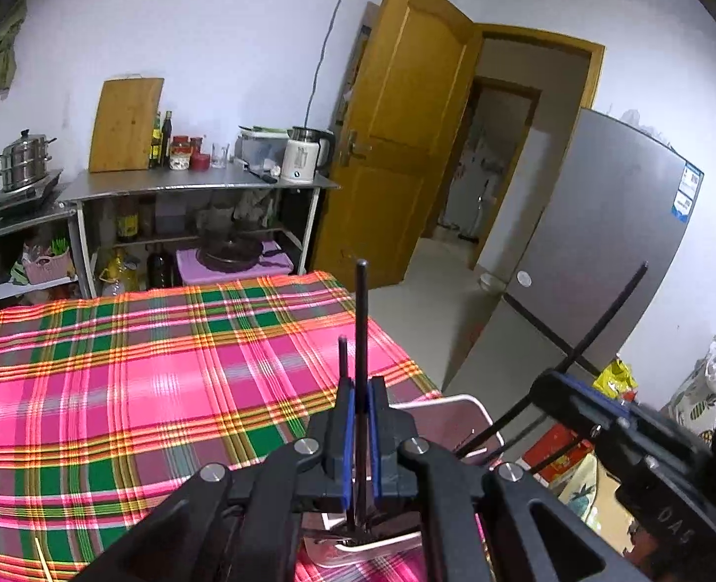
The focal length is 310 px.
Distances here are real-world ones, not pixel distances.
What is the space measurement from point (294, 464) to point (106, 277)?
146.5cm

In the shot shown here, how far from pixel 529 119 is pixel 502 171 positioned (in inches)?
53.90

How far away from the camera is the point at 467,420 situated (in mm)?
241

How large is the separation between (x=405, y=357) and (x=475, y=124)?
343.0 centimetres

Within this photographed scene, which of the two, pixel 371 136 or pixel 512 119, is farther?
pixel 512 119

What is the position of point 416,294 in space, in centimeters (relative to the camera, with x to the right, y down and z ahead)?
(42.7, 2.6, 219.8)

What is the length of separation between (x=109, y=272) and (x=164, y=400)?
1.201m

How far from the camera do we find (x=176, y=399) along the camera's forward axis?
296 millimetres

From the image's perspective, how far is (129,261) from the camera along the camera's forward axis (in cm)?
118.6

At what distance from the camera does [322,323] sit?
502mm

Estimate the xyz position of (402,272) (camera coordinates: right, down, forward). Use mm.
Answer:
(326, -132, 2207)

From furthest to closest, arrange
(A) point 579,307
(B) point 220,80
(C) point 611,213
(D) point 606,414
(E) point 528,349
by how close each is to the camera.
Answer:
1. (B) point 220,80
2. (E) point 528,349
3. (A) point 579,307
4. (C) point 611,213
5. (D) point 606,414

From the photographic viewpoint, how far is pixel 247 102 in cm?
123.1

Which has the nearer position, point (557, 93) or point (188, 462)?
point (188, 462)

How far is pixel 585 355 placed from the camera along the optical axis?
31.22 inches

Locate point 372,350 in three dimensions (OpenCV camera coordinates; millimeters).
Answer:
(23, 92, 468)

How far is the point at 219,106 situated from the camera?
3.794ft

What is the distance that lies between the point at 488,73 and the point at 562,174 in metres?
2.454

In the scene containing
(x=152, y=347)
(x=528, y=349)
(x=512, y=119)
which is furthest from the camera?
(x=512, y=119)

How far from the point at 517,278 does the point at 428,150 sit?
105.2 centimetres

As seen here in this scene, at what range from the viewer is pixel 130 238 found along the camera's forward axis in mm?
1105

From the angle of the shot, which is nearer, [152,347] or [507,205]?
[152,347]

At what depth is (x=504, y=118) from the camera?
8.683ft
